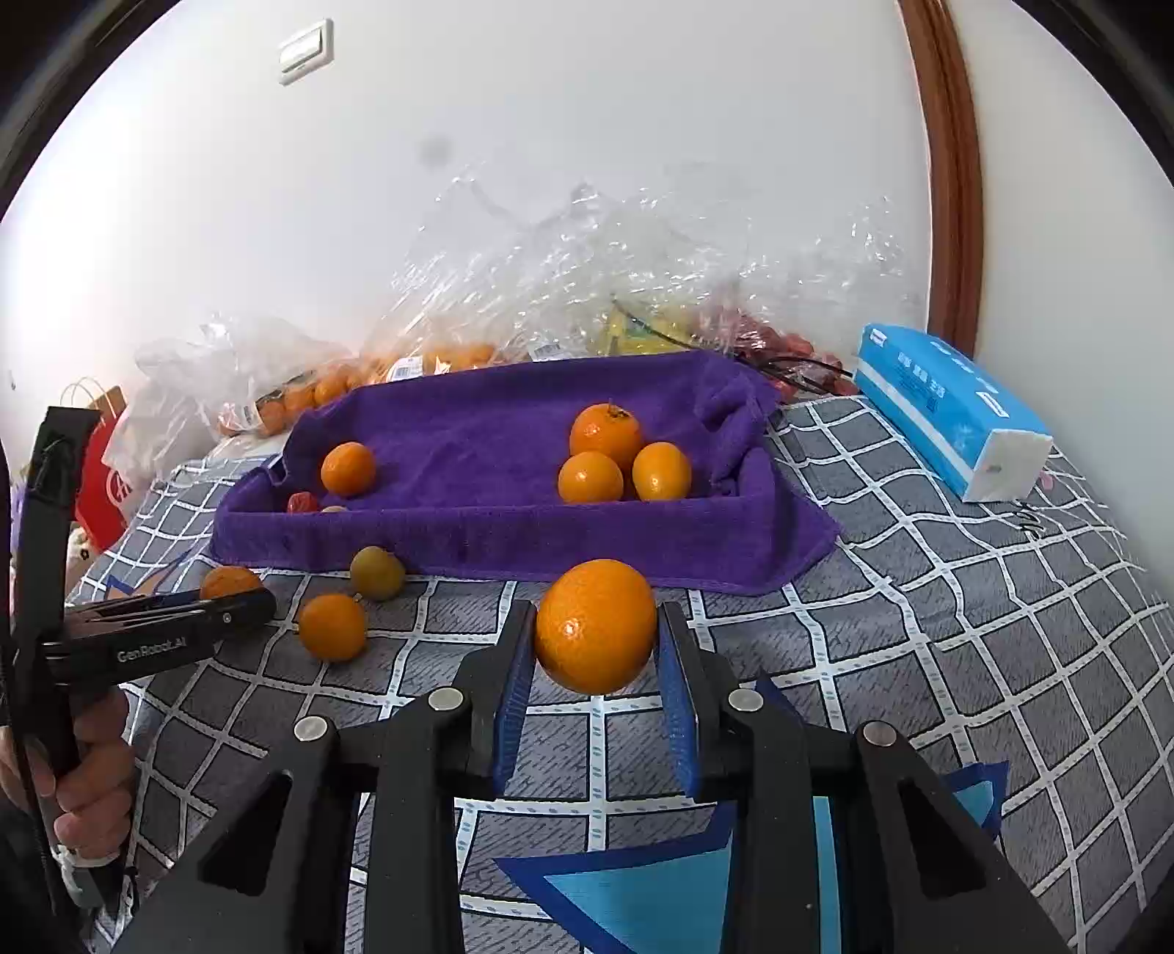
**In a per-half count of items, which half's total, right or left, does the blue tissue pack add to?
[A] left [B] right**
B

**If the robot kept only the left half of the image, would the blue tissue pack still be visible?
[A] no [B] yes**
A

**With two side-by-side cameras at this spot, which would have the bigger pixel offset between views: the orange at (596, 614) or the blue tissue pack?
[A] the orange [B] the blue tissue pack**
A

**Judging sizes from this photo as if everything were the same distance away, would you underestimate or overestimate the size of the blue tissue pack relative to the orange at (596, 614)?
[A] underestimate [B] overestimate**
A

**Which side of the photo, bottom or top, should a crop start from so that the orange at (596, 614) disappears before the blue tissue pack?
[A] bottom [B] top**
A

